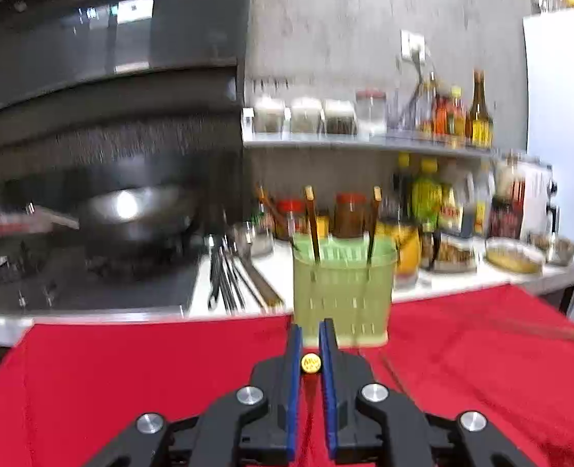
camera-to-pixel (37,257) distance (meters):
0.676
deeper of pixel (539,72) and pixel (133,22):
pixel (539,72)
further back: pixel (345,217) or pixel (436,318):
pixel (345,217)
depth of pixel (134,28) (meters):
0.642
